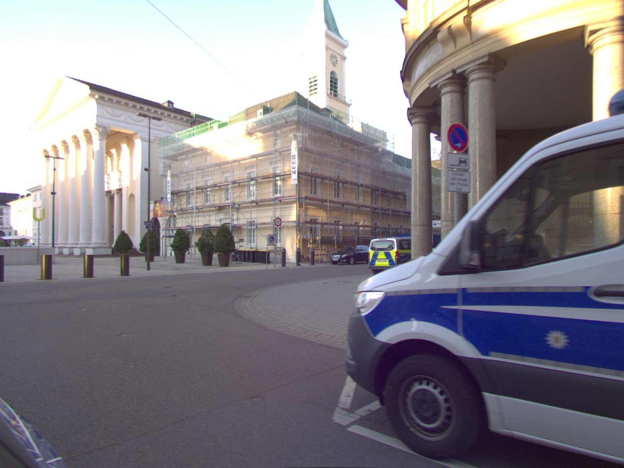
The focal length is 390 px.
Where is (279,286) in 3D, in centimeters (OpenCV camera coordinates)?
(-128, 202, 1564)

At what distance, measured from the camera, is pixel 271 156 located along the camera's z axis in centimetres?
3455

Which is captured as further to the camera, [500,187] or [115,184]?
[115,184]

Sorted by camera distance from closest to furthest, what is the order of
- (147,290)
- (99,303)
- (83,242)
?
1. (99,303)
2. (147,290)
3. (83,242)

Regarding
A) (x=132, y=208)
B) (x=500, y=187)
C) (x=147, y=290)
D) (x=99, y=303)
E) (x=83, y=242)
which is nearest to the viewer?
(x=500, y=187)

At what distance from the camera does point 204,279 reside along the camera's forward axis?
1844 cm

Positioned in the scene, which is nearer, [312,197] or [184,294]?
[184,294]

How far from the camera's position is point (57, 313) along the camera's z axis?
913 cm

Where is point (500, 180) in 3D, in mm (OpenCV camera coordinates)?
(1250, -346, 2519)

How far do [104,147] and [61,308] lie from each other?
4377 centimetres

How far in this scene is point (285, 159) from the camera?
33602 millimetres

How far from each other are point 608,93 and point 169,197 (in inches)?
1812

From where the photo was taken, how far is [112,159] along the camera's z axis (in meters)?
57.8

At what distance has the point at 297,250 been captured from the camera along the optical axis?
27453 mm

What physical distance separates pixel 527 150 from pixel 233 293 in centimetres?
1180

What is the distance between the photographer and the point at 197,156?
4271 cm

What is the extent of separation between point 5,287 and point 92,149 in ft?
137

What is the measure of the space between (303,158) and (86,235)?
32.8 meters

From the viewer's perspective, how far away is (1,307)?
391 inches

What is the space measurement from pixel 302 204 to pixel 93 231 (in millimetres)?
28260

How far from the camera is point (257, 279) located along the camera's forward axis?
18.2 metres

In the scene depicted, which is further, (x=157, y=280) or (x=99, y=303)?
(x=157, y=280)

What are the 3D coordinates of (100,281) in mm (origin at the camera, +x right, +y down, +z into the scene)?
(-8815, 1925, 16741)
